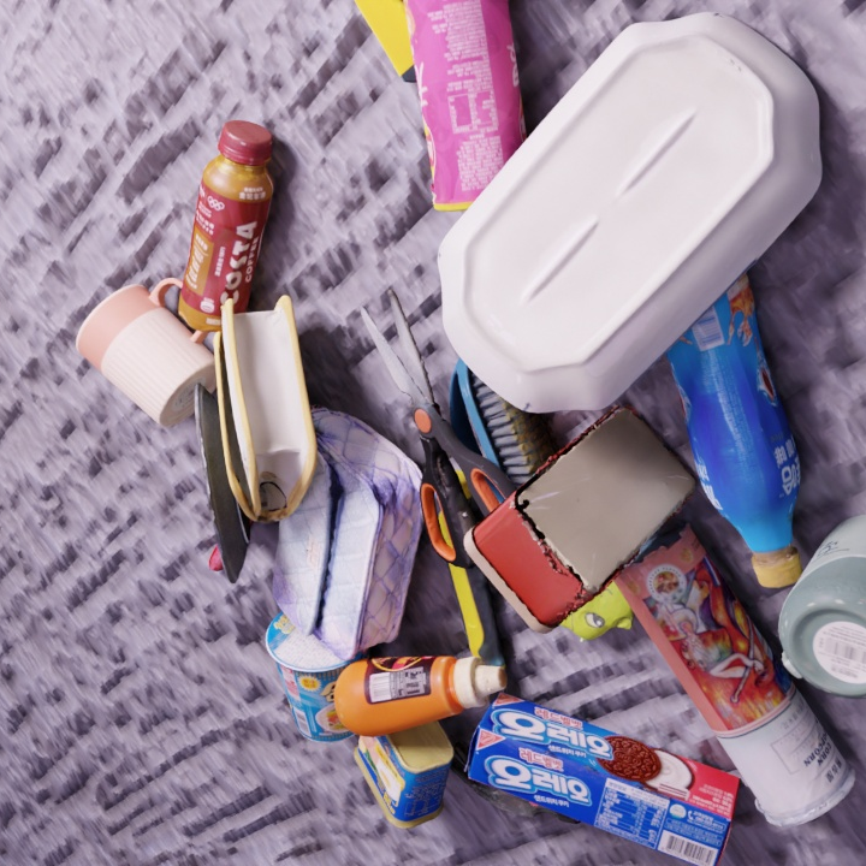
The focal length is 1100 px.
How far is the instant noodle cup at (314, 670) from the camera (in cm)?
102.4
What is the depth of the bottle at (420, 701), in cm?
92.5
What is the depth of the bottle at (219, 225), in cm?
90.4
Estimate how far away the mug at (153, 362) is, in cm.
99.4
